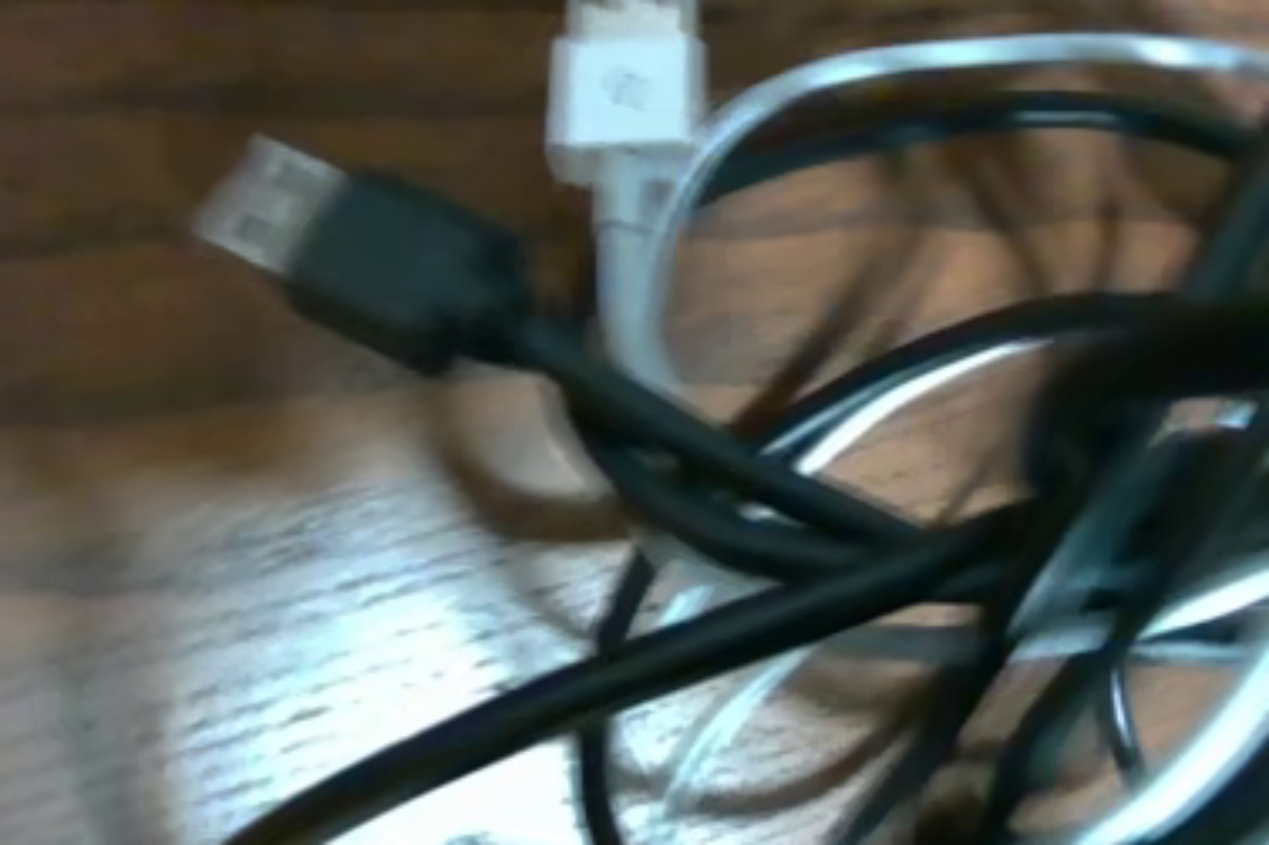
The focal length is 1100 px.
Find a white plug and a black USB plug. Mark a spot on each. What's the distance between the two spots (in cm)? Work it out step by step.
White plug: pixel (631, 55), depth ≈ 9.3 cm
Black USB plug: pixel (398, 267), depth ≈ 9.0 cm
Difference across the image ≈ 2.7 cm
Depth difference = 9.3 - 9.0 = 0.3 cm
Straight-line distance = √(difference across the image² + depth difference²) = √(2.7² + 0.3²) = 2.7 cm
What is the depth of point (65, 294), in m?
0.10
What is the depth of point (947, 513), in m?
0.16
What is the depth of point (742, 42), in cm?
12.5
